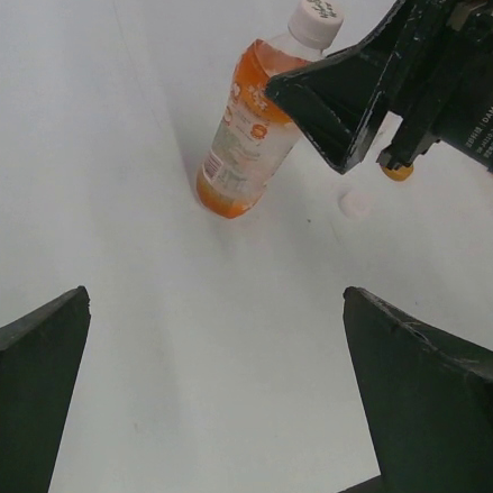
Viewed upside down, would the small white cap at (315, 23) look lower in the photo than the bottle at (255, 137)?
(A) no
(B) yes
B
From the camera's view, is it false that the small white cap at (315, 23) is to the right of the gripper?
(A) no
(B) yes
A
